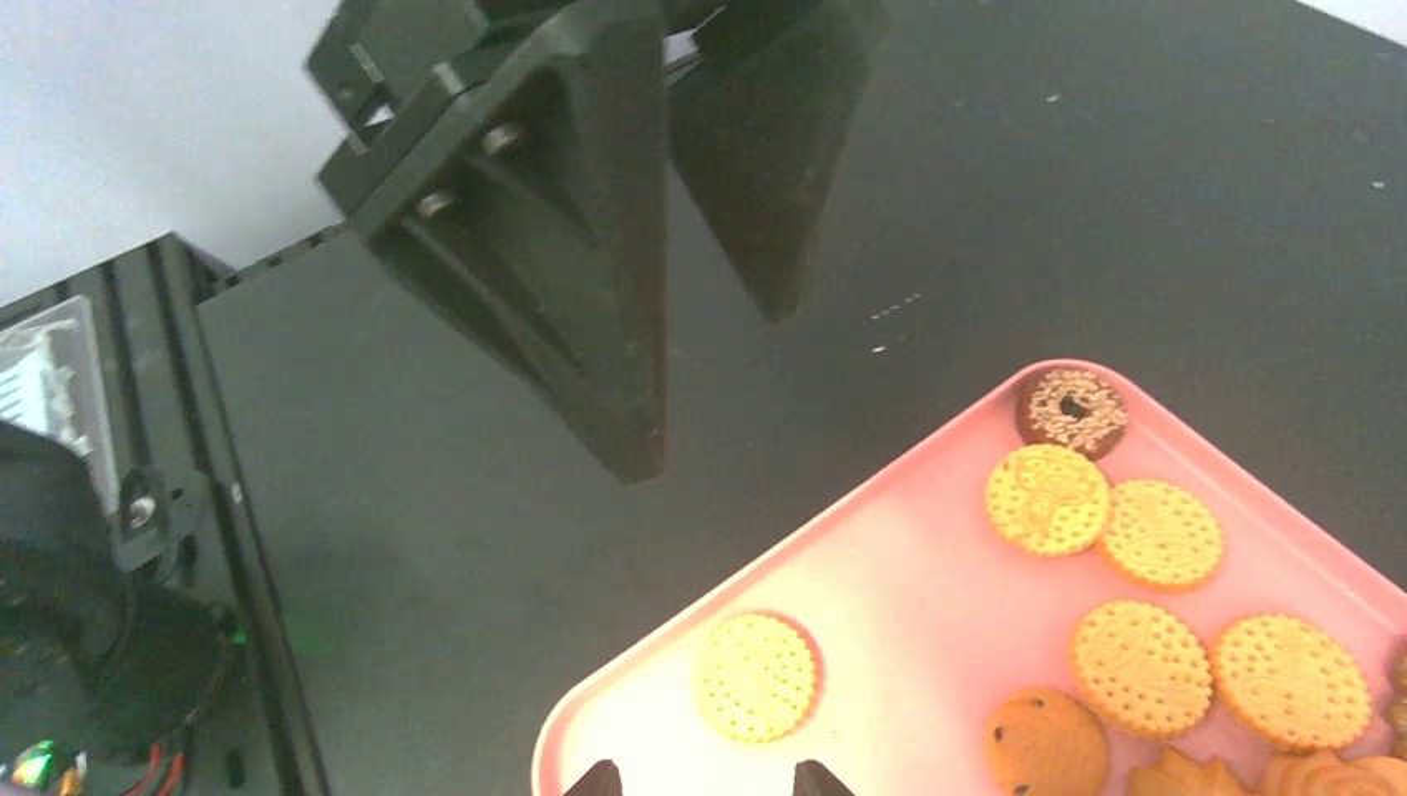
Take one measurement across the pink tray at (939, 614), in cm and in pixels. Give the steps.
True size: about 29.2 cm
Edge pixels: (586, 680), (1301, 514)
Apparent size = sqrt((1301 - 586)^2 + (680 - 514)^2) = 734 px
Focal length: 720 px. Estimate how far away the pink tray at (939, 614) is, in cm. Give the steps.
Depth = focal length * true size / apparent size = 720 * 29.2 / 734 = 28.6 cm
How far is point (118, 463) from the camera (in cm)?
37.9
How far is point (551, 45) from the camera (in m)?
0.094
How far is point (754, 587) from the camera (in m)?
0.305
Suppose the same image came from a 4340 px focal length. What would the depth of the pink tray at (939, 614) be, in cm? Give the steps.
Depth = focal length * true size / apparent size = 4340 * 29.2 / 734 = 172.7 cm
